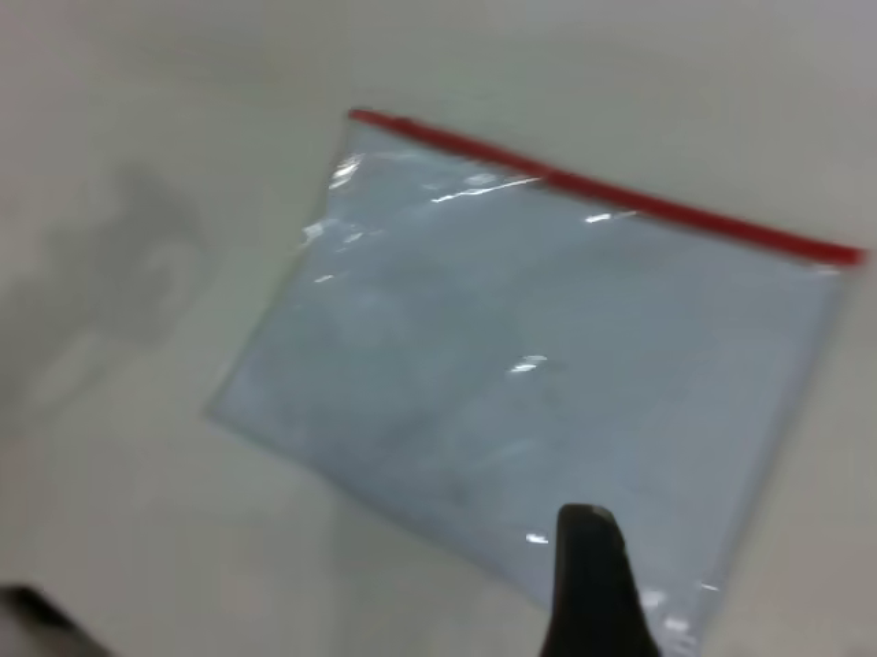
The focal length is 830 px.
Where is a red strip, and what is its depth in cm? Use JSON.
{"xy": [832, 253], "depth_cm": 42.2}
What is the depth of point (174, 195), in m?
0.603
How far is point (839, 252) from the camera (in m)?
0.421
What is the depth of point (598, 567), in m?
0.104
